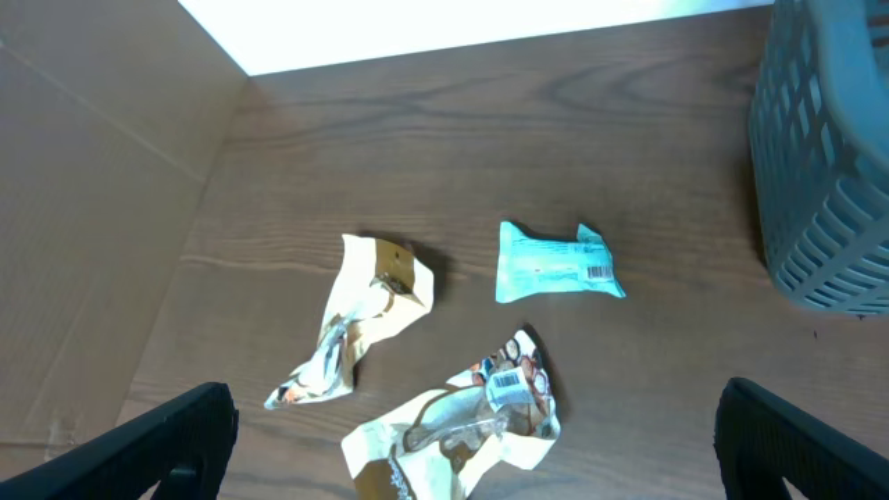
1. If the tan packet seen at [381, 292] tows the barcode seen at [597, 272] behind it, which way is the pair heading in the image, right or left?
left
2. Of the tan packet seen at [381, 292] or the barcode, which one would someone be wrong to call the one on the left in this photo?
the barcode
